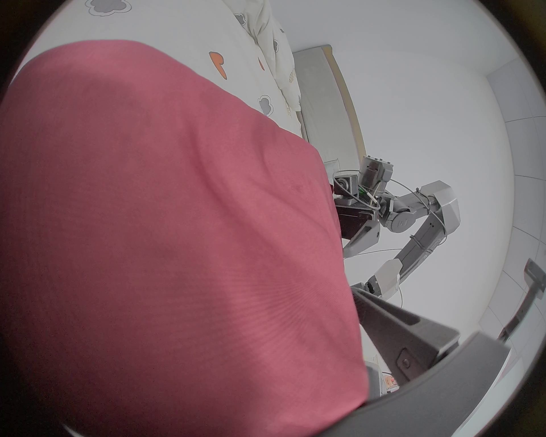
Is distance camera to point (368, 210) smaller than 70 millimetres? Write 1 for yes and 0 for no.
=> 0
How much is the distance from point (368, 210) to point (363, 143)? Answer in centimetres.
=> About 99.6 centimetres
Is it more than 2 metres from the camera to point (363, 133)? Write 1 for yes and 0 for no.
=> 0
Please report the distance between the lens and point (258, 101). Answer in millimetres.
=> About 219 millimetres
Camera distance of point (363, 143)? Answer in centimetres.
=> About 85.7 centimetres
